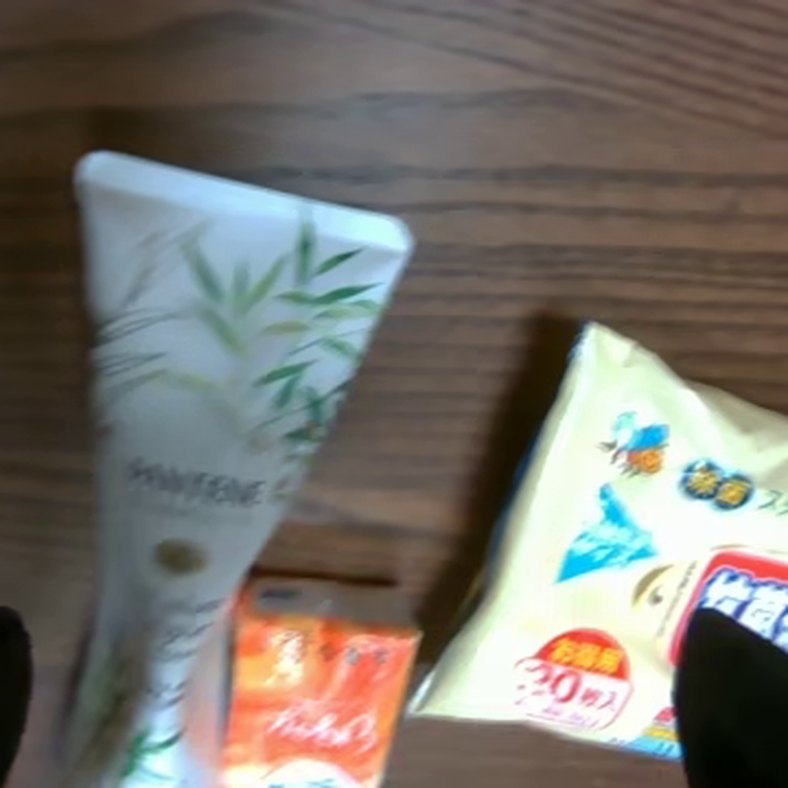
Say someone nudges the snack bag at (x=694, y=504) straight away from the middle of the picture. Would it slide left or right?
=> Right.
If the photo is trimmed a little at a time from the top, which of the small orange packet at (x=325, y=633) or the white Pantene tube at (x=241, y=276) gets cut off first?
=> The white Pantene tube.
